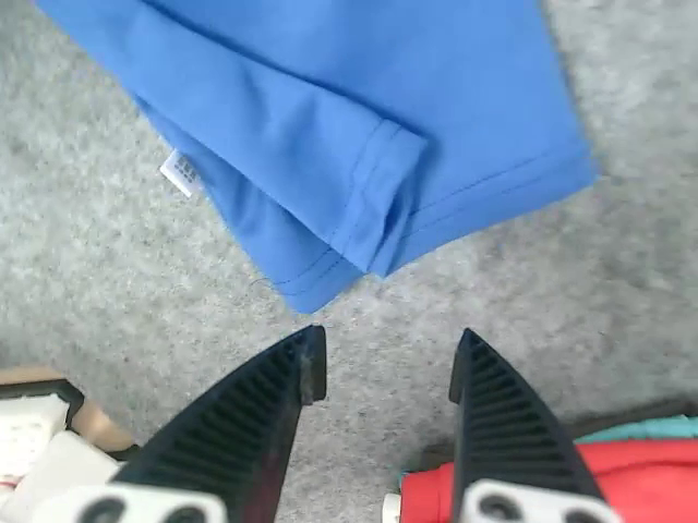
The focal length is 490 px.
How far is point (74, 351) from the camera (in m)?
0.23
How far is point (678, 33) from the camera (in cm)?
16.9
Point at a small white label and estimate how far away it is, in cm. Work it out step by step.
Location: (180, 172)
Endpoints: (167, 159), (199, 190)
Size in pixels = √((199 - 167)² + (190 - 159)²) = 45 px
Actual size ≈ 1.7 cm
Depth = focal length × actual size / size in pixels = 490 × 1.7 / 45 = 18.5 cm
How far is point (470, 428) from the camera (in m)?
0.09
